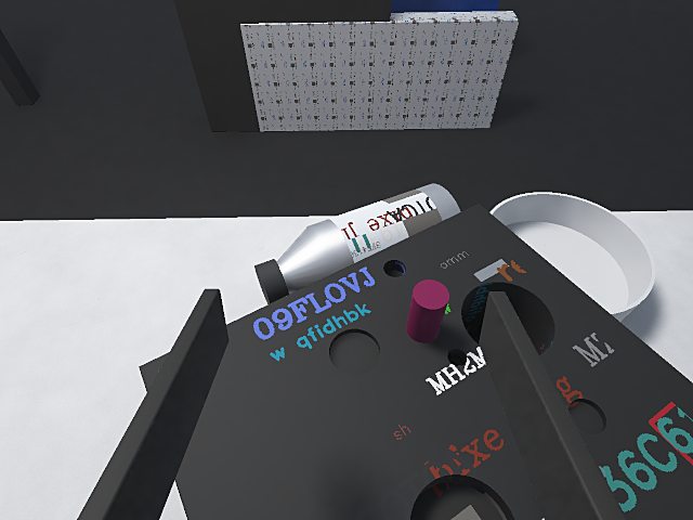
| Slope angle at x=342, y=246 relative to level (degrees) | 24 |
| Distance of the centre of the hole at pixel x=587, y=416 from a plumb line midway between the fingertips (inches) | 4 |
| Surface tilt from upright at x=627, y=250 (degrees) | 3 |
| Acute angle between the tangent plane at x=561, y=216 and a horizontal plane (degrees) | 87 |
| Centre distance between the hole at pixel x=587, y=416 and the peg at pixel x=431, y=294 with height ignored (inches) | 3 |
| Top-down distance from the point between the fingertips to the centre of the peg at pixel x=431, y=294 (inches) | 2 |
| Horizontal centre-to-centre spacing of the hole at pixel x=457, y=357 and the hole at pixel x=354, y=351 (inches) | 2 |
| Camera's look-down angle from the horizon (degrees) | 50 |
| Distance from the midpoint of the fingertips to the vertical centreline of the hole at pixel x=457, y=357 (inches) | 2 |
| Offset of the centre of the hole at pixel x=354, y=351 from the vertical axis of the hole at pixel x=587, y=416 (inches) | 4 |
